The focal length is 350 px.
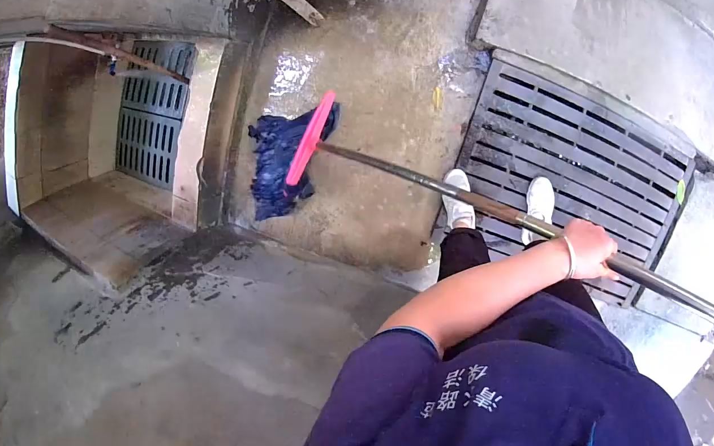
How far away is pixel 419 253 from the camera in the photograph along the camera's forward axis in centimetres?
134.1

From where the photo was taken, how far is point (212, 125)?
1.166 metres

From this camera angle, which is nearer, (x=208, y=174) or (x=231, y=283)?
(x=231, y=283)

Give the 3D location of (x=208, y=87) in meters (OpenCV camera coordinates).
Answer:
(-0.536, -0.477, 1.085)

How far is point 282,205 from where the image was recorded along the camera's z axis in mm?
1382

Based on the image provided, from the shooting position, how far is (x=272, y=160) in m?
1.311

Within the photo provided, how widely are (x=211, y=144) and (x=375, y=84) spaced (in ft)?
2.089

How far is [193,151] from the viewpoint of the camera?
3.788 ft

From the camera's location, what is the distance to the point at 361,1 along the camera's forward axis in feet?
3.547

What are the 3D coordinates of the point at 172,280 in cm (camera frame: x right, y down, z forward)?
(-61.6, 17.1, 102.5)

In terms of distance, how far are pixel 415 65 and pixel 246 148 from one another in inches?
28.41

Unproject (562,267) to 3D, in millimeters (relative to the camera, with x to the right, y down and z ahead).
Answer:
(260, 55, 387)

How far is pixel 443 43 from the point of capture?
106.7 cm

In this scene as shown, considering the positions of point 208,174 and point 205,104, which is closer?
point 205,104

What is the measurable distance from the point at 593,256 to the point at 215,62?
3.934 ft

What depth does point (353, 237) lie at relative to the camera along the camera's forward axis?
1356 mm

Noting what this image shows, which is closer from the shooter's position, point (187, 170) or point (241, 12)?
point (241, 12)

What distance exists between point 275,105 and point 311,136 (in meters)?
0.323

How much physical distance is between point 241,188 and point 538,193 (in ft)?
3.784

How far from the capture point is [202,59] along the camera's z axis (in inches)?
40.96

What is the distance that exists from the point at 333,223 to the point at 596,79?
1110 mm
